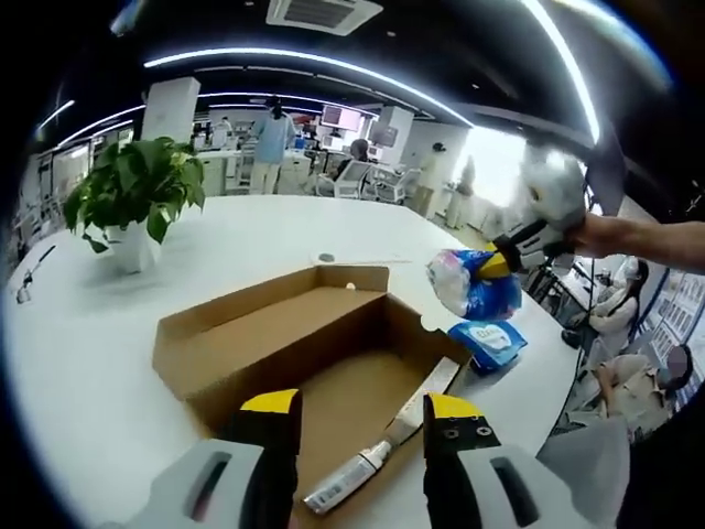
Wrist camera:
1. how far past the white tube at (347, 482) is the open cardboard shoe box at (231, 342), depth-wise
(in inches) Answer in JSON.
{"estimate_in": 2.8}
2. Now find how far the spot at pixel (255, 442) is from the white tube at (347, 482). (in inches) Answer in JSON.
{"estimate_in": 6.9}
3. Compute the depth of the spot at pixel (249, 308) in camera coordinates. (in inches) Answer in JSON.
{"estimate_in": 12.7}
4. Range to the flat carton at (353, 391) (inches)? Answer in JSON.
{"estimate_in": 11.0}
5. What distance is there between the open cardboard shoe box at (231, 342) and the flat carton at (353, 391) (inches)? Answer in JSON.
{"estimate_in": 6.4}
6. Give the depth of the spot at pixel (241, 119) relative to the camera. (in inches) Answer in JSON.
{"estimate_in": 174.3}
